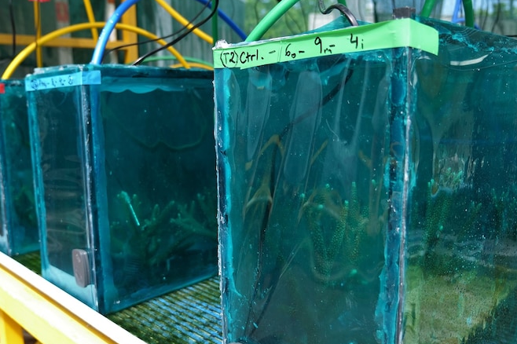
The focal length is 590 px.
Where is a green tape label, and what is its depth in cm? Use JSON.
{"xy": [329, 44], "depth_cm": 49.3}
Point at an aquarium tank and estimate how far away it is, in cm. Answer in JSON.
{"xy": [125, 181], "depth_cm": 82.8}
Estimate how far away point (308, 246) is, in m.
0.55
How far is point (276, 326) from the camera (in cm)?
57.5
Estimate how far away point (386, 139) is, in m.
0.48
